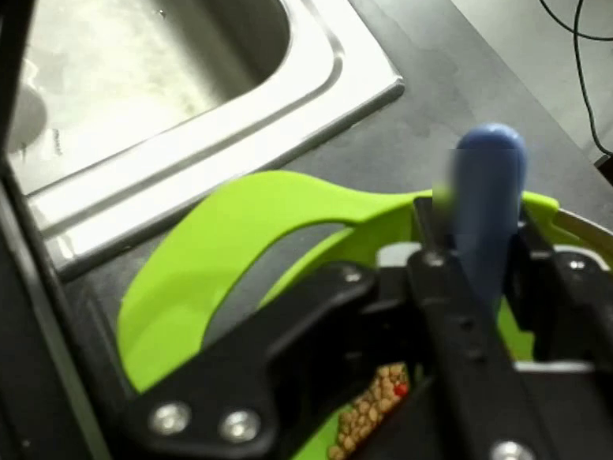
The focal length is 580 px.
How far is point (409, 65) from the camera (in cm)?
33.2
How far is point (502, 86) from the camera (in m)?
0.34
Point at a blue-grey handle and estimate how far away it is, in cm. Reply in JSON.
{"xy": [489, 162], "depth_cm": 14.5}
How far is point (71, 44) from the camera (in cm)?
45.0
